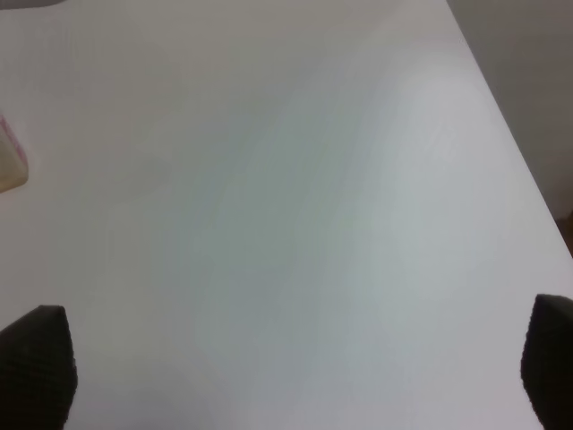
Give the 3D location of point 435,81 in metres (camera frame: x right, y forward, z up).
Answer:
(0.138, 0.495, 0.124)

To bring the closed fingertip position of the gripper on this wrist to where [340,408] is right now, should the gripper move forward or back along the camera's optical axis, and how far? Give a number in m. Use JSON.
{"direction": "forward", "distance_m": 0.189}

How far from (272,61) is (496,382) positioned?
13.30 inches

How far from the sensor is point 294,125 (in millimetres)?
457

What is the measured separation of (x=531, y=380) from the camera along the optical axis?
12.1 cm

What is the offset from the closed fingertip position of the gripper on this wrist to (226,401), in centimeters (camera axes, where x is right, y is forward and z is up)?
(-3.8, 19.2, -7.4)

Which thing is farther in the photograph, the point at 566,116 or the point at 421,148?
the point at 566,116

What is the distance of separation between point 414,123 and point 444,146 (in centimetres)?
3.5

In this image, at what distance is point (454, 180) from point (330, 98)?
134 millimetres

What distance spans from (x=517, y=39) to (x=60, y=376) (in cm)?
103.2

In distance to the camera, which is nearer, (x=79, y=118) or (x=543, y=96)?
(x=79, y=118)

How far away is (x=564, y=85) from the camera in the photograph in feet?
3.432

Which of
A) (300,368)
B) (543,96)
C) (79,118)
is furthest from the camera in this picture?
(543,96)

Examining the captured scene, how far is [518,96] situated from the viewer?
1.061 metres

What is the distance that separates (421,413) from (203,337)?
136 mm

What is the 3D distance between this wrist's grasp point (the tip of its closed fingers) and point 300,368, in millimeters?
213

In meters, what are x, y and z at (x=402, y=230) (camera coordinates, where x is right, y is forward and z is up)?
(0.085, 0.389, -0.009)

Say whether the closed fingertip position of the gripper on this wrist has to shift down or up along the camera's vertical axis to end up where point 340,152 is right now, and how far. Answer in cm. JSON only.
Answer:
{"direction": "up", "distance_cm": 8.4}

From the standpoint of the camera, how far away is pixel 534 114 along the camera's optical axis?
109.6cm

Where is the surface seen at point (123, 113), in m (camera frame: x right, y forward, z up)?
(-0.136, 0.459, 0.089)

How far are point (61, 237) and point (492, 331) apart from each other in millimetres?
295

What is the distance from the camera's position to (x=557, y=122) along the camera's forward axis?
1114mm

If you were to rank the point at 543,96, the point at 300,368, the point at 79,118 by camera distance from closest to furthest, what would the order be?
the point at 300,368 < the point at 79,118 < the point at 543,96

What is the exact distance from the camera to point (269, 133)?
17.74 inches

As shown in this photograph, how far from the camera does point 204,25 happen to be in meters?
0.542

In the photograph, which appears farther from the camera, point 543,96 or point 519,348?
point 543,96

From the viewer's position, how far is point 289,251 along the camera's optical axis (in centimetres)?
37.7
